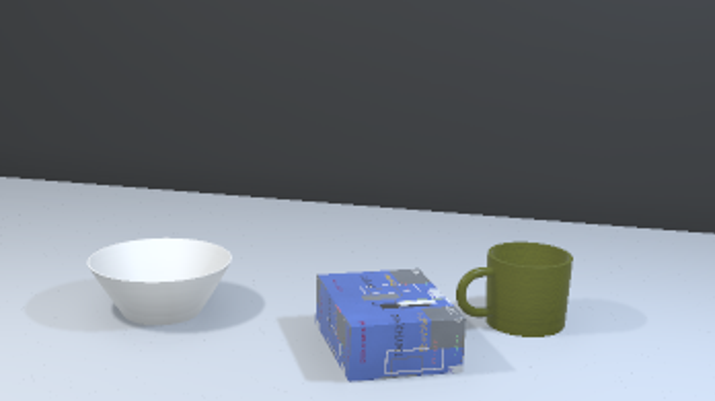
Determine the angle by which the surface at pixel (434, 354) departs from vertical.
~0 deg
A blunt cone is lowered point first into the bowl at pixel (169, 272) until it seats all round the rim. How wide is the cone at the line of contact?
~14.0 cm
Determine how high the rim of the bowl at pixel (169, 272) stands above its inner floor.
~5.4 cm
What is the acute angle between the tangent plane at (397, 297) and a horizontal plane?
~0 deg
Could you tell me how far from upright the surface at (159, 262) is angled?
~30 deg
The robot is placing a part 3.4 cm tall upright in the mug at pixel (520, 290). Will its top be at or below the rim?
Yes
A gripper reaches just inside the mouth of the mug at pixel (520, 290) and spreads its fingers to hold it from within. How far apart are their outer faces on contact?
~7.8 cm
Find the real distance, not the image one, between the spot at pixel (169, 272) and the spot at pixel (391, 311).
~29.3 cm
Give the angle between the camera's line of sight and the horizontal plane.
~15 deg
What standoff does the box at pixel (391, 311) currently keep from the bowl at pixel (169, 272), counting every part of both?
~9.0 cm
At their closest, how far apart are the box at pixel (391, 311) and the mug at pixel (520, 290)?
~2.4 cm
